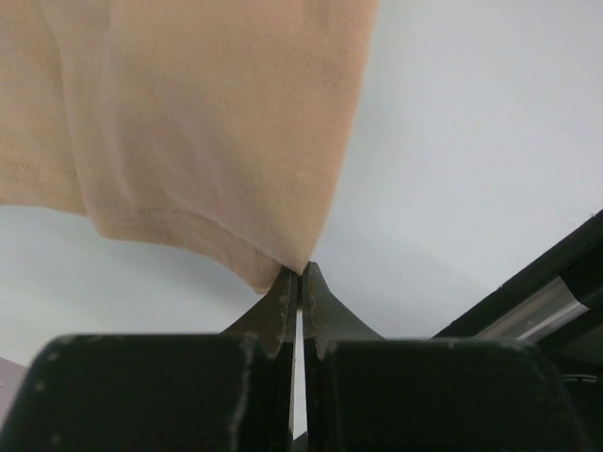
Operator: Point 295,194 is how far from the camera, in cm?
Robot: Around 14.6 centimeters.
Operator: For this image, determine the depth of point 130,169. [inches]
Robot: Around 6.3 inches.
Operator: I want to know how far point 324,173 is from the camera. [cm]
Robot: Around 14.6 centimeters.
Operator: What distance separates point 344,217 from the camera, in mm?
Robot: Around 171 millimeters.
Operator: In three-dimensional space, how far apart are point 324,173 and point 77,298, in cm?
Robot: Around 18.7 centimeters.
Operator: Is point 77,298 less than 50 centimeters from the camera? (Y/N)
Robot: Y.
